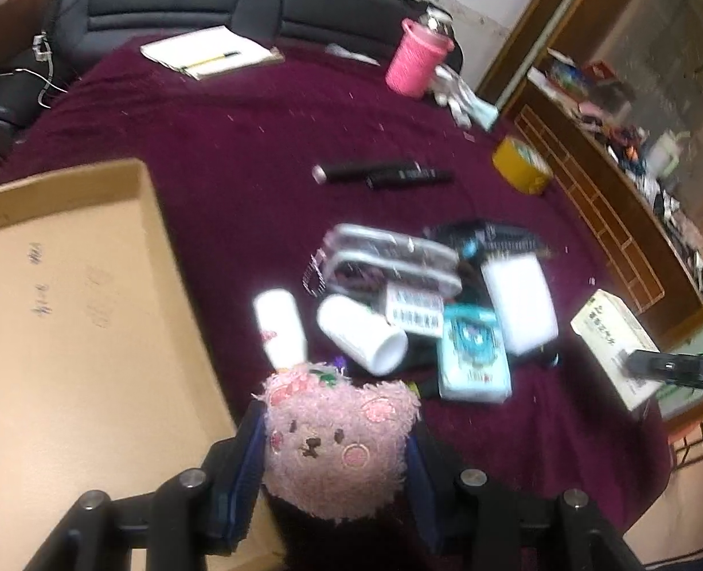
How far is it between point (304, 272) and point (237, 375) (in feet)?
0.338

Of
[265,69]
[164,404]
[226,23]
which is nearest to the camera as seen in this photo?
[164,404]

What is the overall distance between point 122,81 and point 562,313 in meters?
0.670

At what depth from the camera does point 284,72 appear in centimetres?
50.3

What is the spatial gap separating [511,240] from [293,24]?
1374mm

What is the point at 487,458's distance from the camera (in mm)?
239

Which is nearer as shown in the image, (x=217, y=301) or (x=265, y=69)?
(x=217, y=301)

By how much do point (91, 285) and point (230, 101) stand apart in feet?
1.038

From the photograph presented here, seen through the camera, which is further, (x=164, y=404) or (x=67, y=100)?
(x=67, y=100)

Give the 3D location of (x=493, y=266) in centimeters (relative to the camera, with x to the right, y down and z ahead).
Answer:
(12.0, -1.8, 28.2)

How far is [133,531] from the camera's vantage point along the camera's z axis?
53 millimetres

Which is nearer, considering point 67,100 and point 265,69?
point 67,100

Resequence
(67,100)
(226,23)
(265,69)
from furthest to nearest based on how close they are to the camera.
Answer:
1. (226,23)
2. (265,69)
3. (67,100)

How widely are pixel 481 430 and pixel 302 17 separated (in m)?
1.538

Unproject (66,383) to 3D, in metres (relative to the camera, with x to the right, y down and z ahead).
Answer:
(-0.172, 0.055, 0.155)

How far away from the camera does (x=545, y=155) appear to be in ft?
3.862

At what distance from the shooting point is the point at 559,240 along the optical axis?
19.96 inches

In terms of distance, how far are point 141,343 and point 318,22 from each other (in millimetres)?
1502

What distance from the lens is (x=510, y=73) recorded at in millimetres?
1447

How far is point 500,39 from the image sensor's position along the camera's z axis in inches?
58.14

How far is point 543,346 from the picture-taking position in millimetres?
294

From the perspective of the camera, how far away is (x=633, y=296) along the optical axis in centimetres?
84.9

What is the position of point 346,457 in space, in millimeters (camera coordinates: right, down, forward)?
(-1, 51, 96)
